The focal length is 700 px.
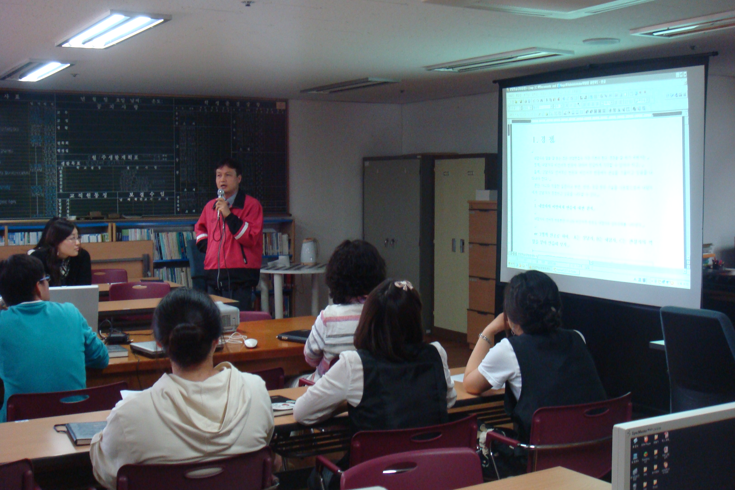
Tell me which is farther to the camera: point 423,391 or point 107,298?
point 107,298

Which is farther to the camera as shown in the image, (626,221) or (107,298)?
(107,298)

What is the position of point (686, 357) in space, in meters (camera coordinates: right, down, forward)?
(1.53, 0.54, 3.34)

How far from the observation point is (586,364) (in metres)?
2.72

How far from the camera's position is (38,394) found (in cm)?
272

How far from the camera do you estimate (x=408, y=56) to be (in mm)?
5266

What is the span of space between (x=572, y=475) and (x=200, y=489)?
1024mm

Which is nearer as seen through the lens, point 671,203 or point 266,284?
point 671,203

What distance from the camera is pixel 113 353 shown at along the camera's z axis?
11.6 ft

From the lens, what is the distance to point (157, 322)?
211 centimetres

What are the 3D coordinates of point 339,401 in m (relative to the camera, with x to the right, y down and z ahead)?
(-0.10, 0.53, 2.37)

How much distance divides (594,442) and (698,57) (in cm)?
252

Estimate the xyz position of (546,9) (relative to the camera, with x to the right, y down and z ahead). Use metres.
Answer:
(0.91, -1.19, 3.53)

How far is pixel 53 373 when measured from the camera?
2959mm

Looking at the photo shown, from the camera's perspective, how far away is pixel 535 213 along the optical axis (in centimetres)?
492

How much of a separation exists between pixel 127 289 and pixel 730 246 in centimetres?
547

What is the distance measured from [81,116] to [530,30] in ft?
15.7

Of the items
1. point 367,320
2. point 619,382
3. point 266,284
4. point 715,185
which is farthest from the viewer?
point 266,284

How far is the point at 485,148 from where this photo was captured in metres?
7.50

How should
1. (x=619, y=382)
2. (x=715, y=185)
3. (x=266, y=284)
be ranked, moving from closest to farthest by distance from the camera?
(x=619, y=382) → (x=715, y=185) → (x=266, y=284)

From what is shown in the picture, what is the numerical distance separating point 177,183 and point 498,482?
6.39 m

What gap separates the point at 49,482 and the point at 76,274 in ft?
9.22

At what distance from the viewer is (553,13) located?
365 centimetres
